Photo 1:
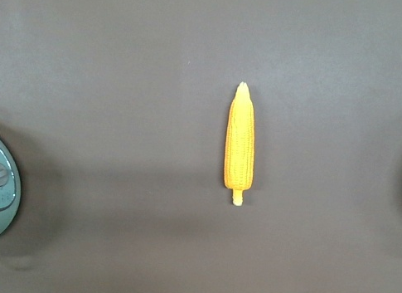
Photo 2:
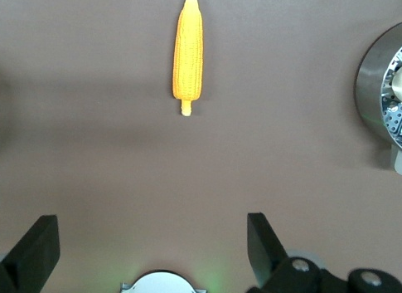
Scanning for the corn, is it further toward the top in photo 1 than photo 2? No
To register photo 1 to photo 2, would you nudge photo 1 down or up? Up
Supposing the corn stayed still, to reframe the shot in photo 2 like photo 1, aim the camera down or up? Up
